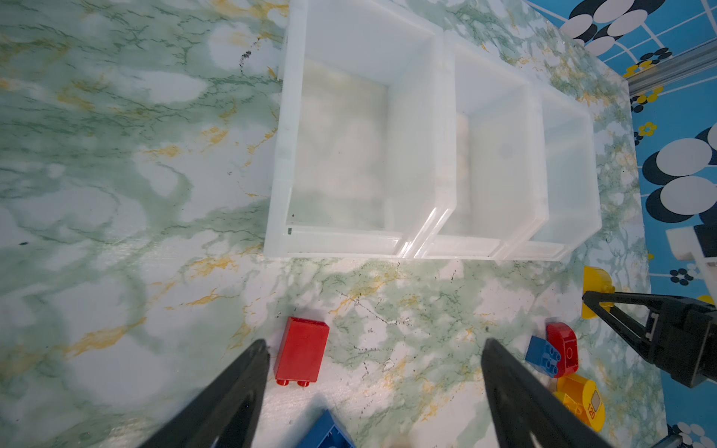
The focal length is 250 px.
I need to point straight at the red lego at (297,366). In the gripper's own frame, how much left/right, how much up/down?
The gripper should go 5.7 cm to the left and 9.8 cm down.
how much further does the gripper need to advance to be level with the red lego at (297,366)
Still 5.9 cm.
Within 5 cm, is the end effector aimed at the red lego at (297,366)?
No
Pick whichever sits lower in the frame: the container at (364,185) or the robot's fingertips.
In the frame, the robot's fingertips appear lower than the container at (364,185).
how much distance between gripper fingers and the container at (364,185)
16.7 cm, roughly.
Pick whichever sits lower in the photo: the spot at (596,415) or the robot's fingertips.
In the photo, the spot at (596,415) appears lower than the robot's fingertips.
